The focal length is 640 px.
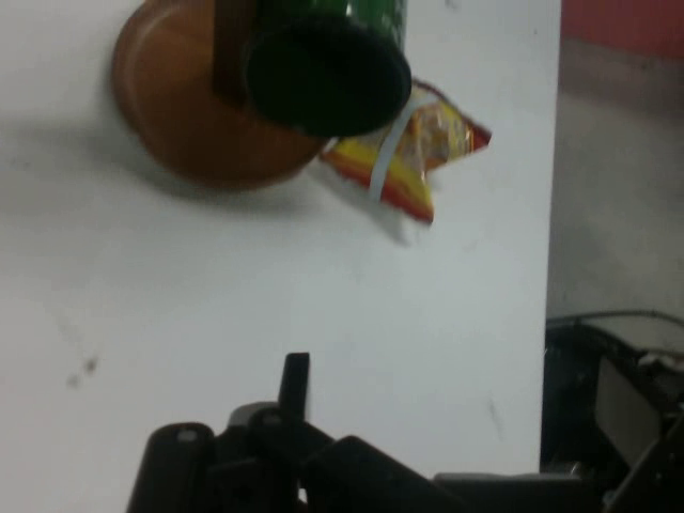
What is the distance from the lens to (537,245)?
1.501 ft

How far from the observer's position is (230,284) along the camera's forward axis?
0.407m

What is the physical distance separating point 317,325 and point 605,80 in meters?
1.050

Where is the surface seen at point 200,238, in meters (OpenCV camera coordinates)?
(-0.091, -0.011, 0.412)

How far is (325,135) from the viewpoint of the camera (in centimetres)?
38.4

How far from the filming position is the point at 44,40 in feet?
1.408

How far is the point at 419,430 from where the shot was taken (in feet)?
1.323

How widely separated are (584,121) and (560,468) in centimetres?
68.9

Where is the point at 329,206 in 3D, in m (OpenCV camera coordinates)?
(-0.009, -0.033, 0.436)

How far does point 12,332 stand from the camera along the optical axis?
374 mm

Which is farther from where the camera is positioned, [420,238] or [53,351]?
[420,238]

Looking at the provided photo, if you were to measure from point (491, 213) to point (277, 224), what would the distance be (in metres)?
0.152

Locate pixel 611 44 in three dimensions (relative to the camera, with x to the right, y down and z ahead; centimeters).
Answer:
(52.0, -41.0, 126.3)

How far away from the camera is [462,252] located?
44.5cm

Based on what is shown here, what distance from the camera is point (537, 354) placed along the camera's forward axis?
43.3 cm

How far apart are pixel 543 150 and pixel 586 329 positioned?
511mm

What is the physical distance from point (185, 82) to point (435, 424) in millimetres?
274

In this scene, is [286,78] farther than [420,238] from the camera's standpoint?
No

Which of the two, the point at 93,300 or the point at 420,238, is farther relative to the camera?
the point at 420,238

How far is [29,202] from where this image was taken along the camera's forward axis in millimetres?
397

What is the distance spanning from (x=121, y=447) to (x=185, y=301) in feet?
0.295
